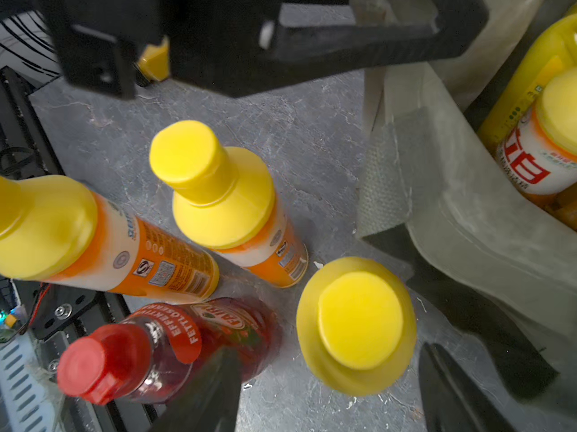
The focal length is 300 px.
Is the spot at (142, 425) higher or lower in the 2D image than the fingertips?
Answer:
lower
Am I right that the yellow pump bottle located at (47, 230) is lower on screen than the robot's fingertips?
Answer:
no
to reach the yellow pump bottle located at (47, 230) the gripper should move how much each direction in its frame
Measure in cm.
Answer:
left 14.1 centimetres / up 0.2 centimetres / forward 6.2 centimetres
